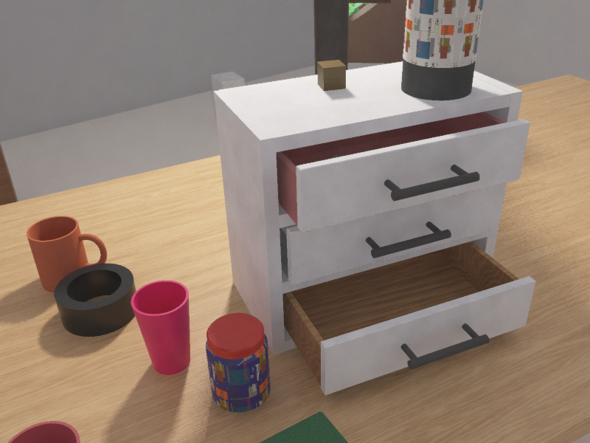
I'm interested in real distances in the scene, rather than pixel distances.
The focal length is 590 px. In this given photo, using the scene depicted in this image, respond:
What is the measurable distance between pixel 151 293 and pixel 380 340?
29.3 cm

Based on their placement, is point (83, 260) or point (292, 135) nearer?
point (292, 135)

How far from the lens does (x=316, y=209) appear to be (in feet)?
2.078

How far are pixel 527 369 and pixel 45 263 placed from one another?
695 millimetres

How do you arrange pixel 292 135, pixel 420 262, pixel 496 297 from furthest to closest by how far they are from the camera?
1. pixel 420 262
2. pixel 496 297
3. pixel 292 135

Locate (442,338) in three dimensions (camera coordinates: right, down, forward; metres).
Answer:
(0.183, 0.145, 0.729)

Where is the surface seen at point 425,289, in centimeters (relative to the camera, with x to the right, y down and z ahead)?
(19.1, 9.9, 86.0)

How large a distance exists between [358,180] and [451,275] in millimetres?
325

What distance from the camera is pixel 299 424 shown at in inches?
25.37

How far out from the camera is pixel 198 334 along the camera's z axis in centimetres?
81.8

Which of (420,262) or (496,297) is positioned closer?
(496,297)

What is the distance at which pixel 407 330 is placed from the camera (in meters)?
0.696

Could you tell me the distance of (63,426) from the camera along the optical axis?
557 millimetres

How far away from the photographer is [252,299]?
821 millimetres

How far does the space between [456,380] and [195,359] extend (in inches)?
13.27

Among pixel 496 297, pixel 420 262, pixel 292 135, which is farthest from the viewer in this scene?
pixel 420 262

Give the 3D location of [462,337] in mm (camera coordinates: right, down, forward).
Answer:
(212, 146, 744)

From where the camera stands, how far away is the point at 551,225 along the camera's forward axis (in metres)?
1.038

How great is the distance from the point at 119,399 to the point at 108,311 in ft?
0.447

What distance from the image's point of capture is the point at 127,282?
33.32 inches

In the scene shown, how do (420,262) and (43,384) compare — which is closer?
(43,384)

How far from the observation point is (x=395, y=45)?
101.59 inches

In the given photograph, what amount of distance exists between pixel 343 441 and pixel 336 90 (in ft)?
1.388
